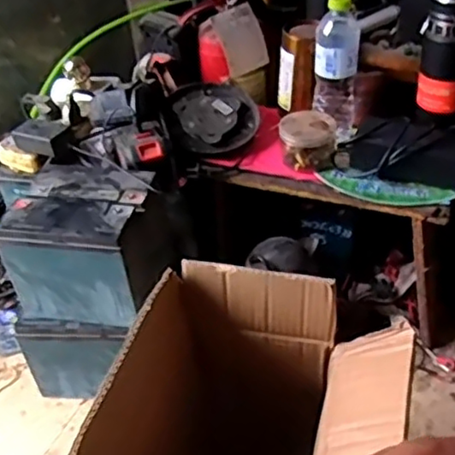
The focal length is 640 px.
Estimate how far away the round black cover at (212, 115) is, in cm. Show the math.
Endpoints: (165, 119), (260, 119)
Actual span ≈ 15.7 cm
Span in the image = 260 - 165 = 95 px
Distance from the camera = focal length * actual span / span in the image = 640 * 15.7 / 95 = 105.8 cm
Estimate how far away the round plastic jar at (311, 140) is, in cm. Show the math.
Endpoints: (306, 110), (306, 169)
Actual span ≈ 9.0 cm
Span in the image = 169 - 110 = 59 px
Distance from the camera = focal length * actual span / span in the image = 640 * 9.0 / 59 = 97.6 cm
